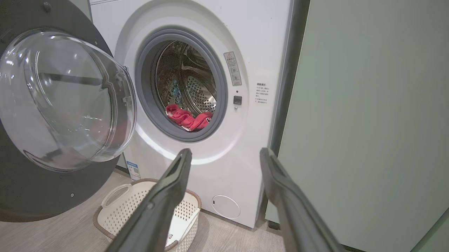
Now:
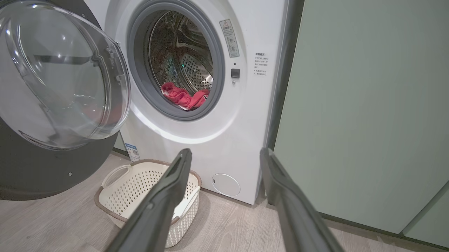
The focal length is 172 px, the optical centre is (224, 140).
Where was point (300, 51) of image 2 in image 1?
[299, 83]
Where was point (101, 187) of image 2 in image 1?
[101, 206]
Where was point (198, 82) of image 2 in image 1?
[201, 102]
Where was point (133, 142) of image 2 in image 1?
[135, 161]
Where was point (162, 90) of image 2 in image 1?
[166, 111]
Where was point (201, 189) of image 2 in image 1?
[201, 210]
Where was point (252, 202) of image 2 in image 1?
[252, 225]
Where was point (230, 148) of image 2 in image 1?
[231, 170]
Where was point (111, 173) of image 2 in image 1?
[111, 192]
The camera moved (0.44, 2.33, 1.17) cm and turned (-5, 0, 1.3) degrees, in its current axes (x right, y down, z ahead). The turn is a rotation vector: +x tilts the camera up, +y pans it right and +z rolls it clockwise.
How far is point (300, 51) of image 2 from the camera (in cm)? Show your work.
In image 1: (299, 83)
Lens distortion: small
Without the rotation = (299, 83) rotated by (5, 0, -1.3) degrees = (300, 64)
Disparity in y = 64 - 51 = 13 px
Pixels from centre = 64 - 140 = -76 px
Depth = (focal length · move down - pixels from centre · move ahead) / disparity = (172 · 2.33 - (-76) · 1.17) / 13 = (400.76 - (-88.92)) / 13 = 489.68 / 13 = 37.7 cm
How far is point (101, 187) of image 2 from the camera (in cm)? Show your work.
In image 1: (101, 206)
Lens distortion: small
Without the rotation = (101, 206) rotated by (5, 0, -1.3) degrees = (106, 192)
Disparity in x = 106 - 101 = 5 px, too small to triangulate
Depth ≈ 54.5 cm
